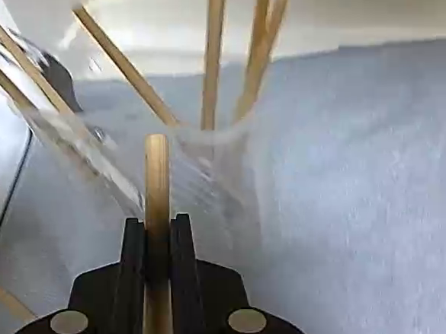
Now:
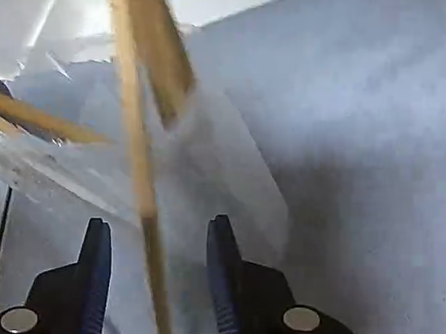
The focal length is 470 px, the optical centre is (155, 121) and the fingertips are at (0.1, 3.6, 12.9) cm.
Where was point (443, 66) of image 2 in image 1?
[412, 135]
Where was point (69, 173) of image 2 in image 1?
[113, 162]
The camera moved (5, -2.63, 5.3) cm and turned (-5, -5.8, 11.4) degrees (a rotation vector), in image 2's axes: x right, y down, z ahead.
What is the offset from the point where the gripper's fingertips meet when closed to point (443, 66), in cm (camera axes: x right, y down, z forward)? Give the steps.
In image 1: (412, 135)
Lens distortion: noticeable, but triangulation still works here
Without the rotation = (412, 135) rotated by (5, 5.8, -11.4) degrees = (473, 34)
Shift in y = 34 - 66 = -32 px
Pixels from centre = 34 - 121 = -87 px
Depth = (focal length * move down - pixels from centre * move ahead) / shift = (470 * (-2.63) - (-87) * 5.3) / (-32) = (-1236.1 - (-461.1)) / (-32) = -775 / (-32) = 24.2 cm
Right of the camera ~ 17.3 cm
Down from the camera ~ -3.3 cm
From the fingertips = (right, down, depth) - fingertips = (17.3, -3.3, 24.2) - (0.1, 3.6, 12.9) = (17.2, -6.9, 11.3) cm
Is that point where the fingertips would close? no
